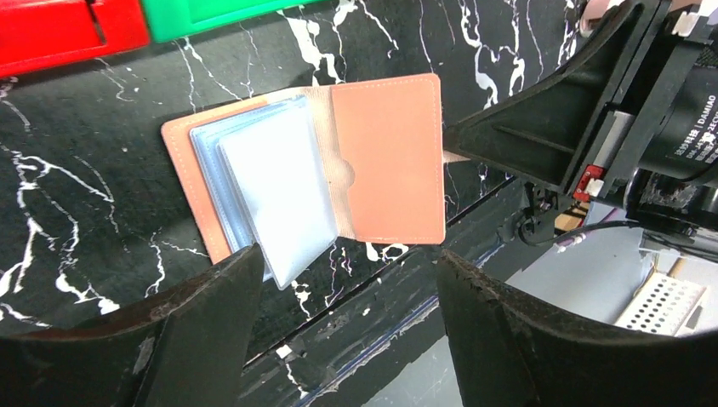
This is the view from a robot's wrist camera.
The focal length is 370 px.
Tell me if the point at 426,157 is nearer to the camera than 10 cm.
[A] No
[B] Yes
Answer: A
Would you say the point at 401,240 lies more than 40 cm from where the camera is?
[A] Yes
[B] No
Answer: B
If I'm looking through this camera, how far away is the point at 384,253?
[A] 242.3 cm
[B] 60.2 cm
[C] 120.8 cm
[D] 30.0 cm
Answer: D
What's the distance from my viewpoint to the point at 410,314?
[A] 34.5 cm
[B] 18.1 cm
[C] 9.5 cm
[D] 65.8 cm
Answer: A
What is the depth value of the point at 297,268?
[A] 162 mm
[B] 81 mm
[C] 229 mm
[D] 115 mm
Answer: C
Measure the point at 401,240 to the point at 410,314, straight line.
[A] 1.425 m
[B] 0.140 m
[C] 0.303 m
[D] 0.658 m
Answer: B
